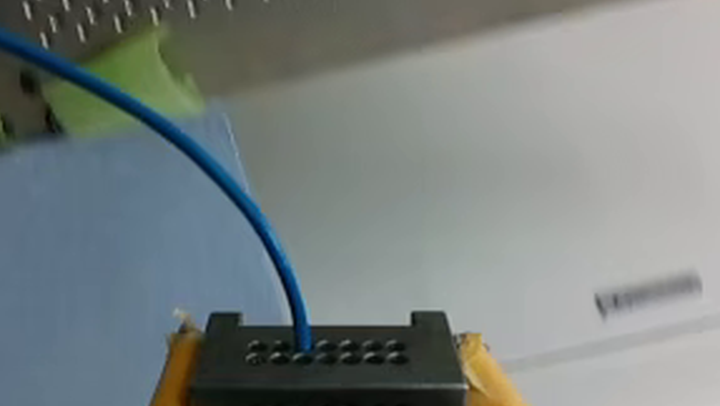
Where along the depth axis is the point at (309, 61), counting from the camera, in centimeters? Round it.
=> It's 46 cm away.
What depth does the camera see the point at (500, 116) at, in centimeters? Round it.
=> It's roughly 82 cm from the lens.
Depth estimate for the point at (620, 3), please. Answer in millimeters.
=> Its depth is about 475 mm.
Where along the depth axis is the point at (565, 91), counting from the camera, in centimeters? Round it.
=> 81 cm.
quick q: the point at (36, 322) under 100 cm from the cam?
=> Yes
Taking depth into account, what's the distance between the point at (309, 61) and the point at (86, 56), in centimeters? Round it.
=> Just about 13 cm.
